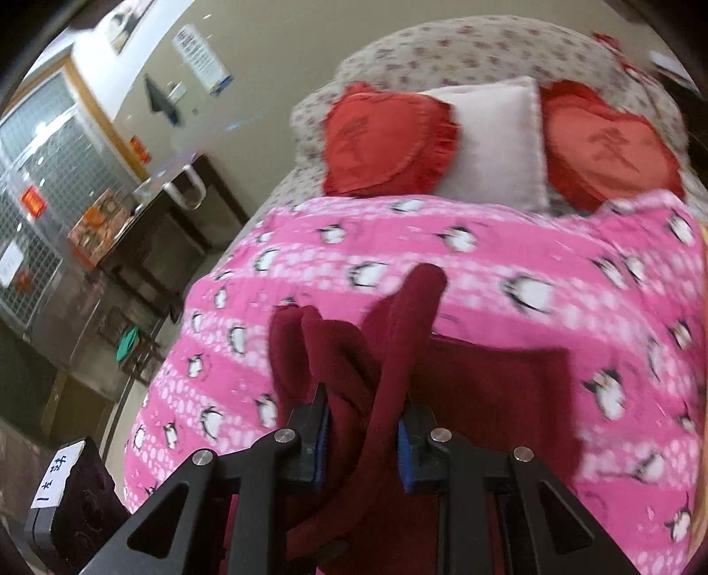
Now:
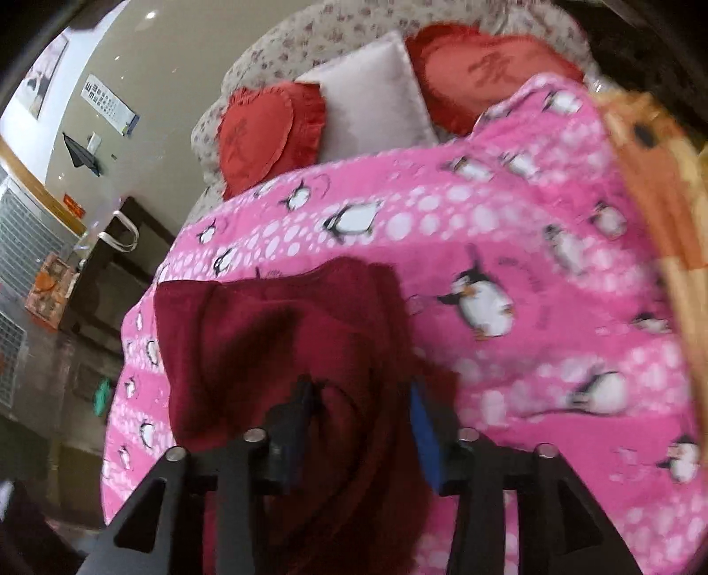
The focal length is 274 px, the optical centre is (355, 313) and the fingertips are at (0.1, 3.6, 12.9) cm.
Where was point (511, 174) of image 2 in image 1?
[629, 277]
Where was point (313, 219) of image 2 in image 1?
[488, 275]
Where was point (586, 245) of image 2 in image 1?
[663, 352]
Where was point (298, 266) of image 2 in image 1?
[483, 322]
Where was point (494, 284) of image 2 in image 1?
[618, 382]
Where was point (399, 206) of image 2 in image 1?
[566, 294]
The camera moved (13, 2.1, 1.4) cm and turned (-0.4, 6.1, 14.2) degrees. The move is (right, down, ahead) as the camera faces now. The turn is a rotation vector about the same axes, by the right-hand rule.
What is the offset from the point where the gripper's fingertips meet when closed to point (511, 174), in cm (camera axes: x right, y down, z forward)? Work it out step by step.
Same point in image 1: (629, 277)
Lens distortion: too large to triangulate
Depth by eye ~ 21.4 cm
Right of the camera ~ 15.5 cm
Down from the camera ~ -13.9 cm
From the fingertips = (right, down, depth) - fingertips = (15.5, -13.9, 21.4) - (0.1, 3.6, 12.9) = (15.4, -17.5, 8.5) cm
Would closing now pinch that exact spot? no
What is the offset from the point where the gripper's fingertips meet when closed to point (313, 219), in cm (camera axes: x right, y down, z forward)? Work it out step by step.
Same point in image 1: (488, 275)
Lens distortion: too large to triangulate
Depth by eye ~ 24.3 cm
Right of the camera ~ -3.9 cm
Down from the camera ~ -8.8 cm
From the fingertips = (right, down, depth) - fingertips = (-3.9, -8.8, 24.3) - (0.1, 3.6, 12.9) = (-4.0, -12.4, 11.4) cm
Would closing now pinch that exact spot? no
